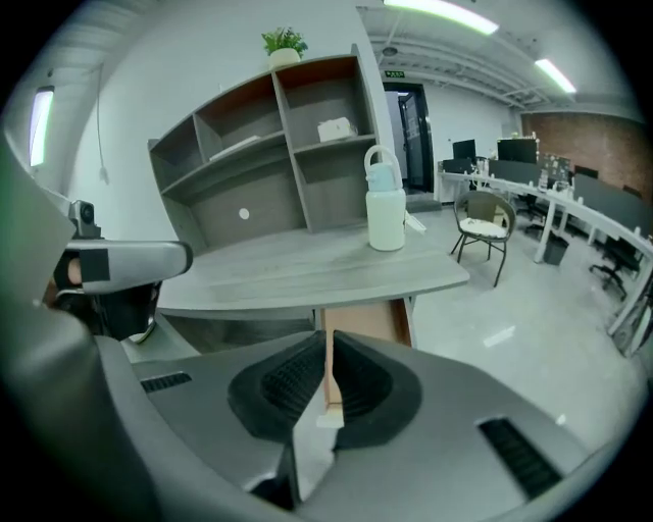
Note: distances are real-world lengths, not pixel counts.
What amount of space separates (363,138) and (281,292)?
17.31 inches

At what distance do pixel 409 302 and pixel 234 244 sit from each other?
681mm

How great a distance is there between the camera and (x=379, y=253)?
0.32 m

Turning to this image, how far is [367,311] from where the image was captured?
1.074ft

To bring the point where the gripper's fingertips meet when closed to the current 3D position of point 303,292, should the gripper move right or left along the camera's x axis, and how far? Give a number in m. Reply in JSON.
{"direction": "left", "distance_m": 0.035}

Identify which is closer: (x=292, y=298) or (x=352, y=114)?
(x=292, y=298)

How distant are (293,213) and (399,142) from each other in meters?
3.47

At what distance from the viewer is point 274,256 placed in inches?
16.10

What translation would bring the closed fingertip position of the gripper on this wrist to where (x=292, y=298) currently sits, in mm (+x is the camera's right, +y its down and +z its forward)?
(-53, 15, 140)

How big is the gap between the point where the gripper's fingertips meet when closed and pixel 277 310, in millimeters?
156

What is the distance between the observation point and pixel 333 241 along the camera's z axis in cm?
42.5

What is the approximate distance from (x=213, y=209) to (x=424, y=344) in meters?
1.31

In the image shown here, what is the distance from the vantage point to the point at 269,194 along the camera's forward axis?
558 millimetres

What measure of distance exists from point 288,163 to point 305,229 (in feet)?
0.84

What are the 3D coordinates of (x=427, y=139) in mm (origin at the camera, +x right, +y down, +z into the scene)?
(1874, -2253, 2196)

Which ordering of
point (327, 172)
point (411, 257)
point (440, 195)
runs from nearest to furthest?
point (411, 257) → point (327, 172) → point (440, 195)

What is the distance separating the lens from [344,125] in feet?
1.09

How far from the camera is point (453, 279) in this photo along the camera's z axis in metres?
0.20

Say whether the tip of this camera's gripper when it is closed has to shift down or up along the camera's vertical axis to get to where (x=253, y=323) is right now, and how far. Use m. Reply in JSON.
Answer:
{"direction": "down", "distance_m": 0.279}

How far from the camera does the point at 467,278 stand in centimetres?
19.7

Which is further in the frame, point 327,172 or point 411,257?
point 327,172

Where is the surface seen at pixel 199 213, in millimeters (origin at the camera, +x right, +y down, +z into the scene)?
(-615, -209, 594)

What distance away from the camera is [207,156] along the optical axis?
15.33 inches

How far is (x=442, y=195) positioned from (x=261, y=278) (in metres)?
3.61

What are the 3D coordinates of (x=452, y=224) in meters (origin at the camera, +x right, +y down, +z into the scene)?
(1.891, -0.497, 1.950)

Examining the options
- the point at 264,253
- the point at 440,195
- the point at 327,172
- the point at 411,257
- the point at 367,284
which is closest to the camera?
the point at 367,284
